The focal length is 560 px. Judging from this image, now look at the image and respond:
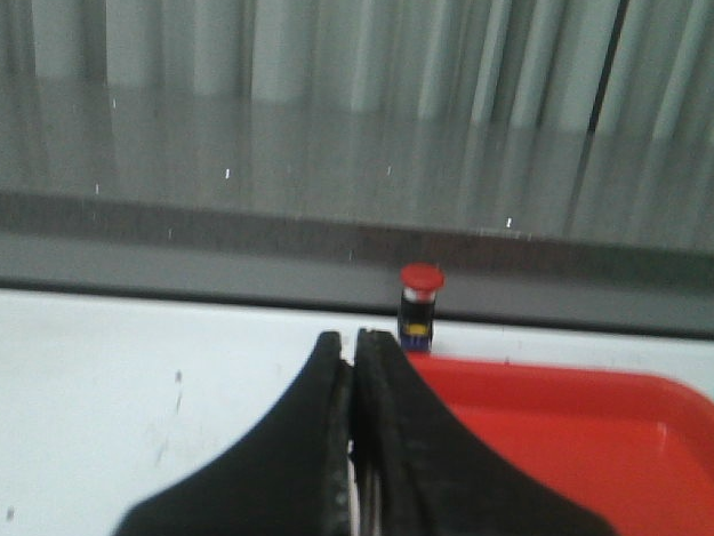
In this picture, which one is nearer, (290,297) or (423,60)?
(290,297)

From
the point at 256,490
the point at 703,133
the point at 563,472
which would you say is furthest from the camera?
the point at 703,133

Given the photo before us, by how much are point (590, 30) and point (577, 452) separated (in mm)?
925

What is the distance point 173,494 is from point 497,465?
39 mm

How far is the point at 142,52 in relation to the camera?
3.468 ft

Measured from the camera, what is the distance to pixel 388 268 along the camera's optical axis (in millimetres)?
545

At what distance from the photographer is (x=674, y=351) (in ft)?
1.844

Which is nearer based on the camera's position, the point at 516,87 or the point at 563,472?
the point at 563,472

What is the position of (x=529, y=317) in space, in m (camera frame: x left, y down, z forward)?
(-0.175, 0.050, 0.574)

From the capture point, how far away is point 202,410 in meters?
0.409

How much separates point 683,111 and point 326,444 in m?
1.311

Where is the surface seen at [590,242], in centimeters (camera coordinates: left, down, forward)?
(-22.1, -2.4, 53.4)

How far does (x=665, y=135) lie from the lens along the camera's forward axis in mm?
1150

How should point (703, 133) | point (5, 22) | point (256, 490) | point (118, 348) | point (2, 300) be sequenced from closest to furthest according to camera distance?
point (256, 490), point (118, 348), point (2, 300), point (5, 22), point (703, 133)

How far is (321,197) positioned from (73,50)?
76.6 centimetres

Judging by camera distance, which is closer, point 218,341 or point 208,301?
point 218,341

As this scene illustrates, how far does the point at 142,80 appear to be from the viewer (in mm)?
1082

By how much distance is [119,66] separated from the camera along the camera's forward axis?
3.481 feet

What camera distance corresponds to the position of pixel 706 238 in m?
0.577

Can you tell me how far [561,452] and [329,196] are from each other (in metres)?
0.325

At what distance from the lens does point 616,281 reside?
552 millimetres

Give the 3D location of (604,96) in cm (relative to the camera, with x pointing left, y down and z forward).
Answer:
(-50.4, -34.9, 113.2)

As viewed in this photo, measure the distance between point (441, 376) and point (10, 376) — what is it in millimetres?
323
